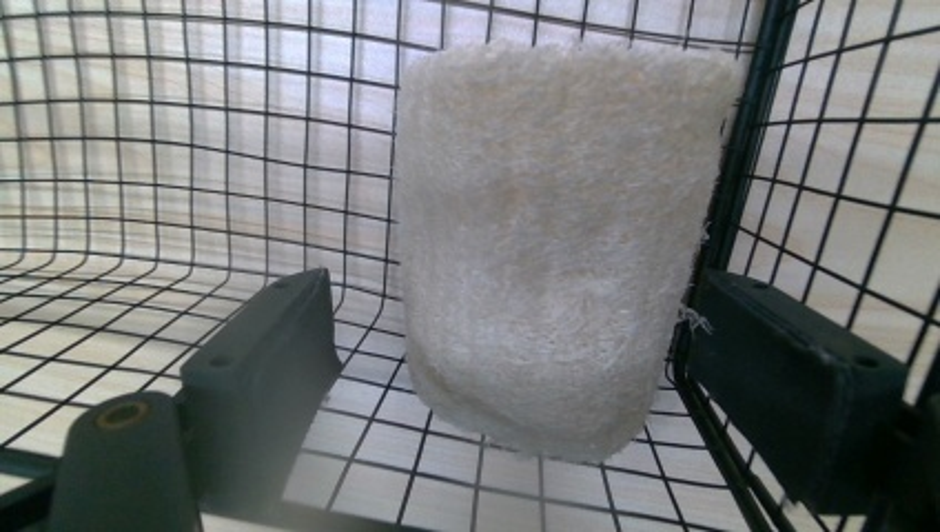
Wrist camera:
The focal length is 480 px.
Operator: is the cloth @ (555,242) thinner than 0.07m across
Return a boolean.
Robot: True
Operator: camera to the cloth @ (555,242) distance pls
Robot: ~8.1cm
